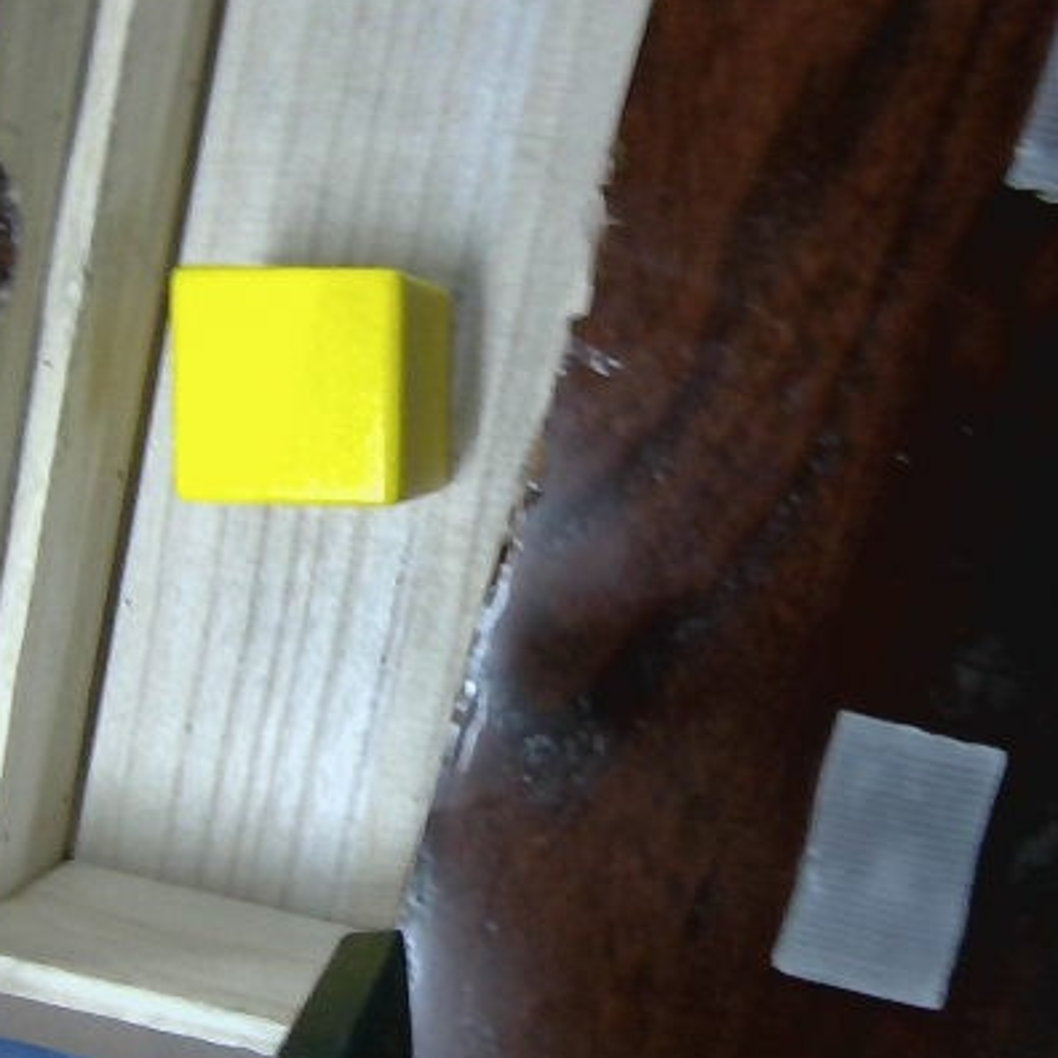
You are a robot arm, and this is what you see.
To grasp the block at column 311, row 375, the gripper must open about 54 millimetres.
Seen from the camera, the block at column 311, row 375 lies at a depth of 245 millimetres.
